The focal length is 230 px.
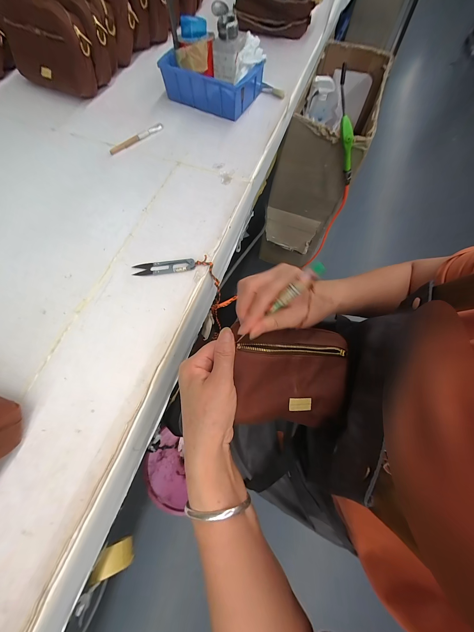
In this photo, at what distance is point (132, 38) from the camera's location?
1.880 feet

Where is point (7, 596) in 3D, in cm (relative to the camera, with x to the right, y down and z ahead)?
(-24.1, 29.6, 24.0)

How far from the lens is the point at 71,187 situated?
0.454 meters

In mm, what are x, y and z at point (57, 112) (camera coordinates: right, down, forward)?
(-419, -474, 531)

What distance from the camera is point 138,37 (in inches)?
23.16

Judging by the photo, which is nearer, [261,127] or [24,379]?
[24,379]

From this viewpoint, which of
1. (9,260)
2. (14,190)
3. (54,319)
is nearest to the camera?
(54,319)

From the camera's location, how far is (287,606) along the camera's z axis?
0.196 m

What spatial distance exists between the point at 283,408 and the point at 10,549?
0.344 m

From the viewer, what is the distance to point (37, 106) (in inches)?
21.26

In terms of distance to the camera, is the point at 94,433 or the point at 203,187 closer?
the point at 94,433

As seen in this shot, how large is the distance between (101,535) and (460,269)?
0.577m

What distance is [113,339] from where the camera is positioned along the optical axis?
13.23 inches

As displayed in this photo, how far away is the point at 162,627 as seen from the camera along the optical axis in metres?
0.943

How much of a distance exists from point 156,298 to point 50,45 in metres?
0.617

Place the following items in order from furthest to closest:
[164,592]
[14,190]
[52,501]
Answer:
[164,592] → [14,190] → [52,501]

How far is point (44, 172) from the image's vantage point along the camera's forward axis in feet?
1.537

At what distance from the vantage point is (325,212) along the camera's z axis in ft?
2.712

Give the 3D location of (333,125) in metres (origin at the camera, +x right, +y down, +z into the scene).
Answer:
(0.328, -0.648, 0.775)

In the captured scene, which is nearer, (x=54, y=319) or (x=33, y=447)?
(x=33, y=447)

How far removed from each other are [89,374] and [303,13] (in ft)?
3.084

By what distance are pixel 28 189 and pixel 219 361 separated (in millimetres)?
543

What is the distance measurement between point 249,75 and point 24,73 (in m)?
0.551
